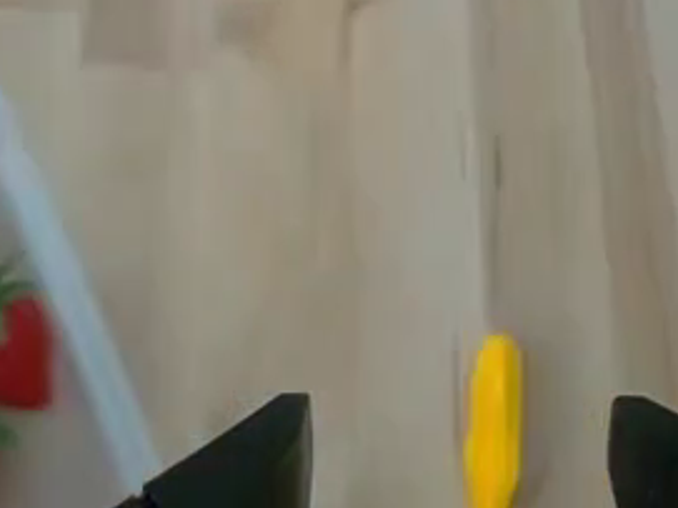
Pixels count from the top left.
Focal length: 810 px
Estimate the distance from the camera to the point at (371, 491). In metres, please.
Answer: 0.249
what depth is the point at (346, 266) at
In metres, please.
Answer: 0.269
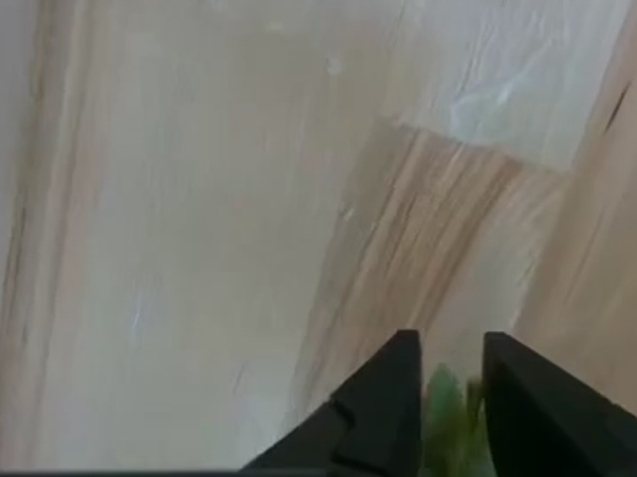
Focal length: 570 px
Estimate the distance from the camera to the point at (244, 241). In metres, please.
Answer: 0.118
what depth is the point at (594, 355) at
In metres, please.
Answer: 0.126
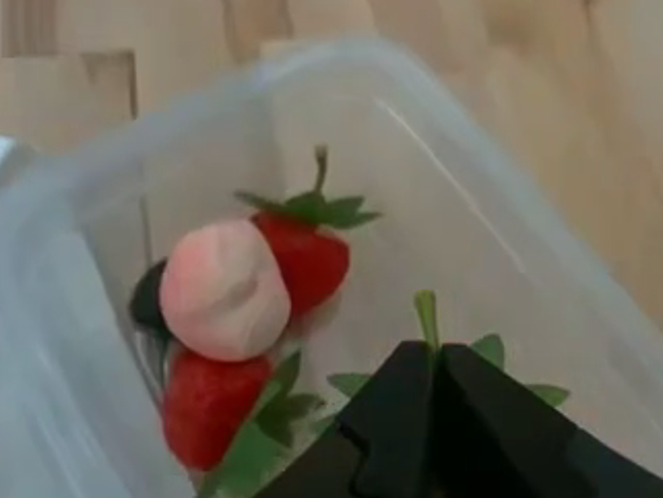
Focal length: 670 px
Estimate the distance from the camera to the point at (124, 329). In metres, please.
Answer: 0.201
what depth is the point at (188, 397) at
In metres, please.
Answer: 0.167
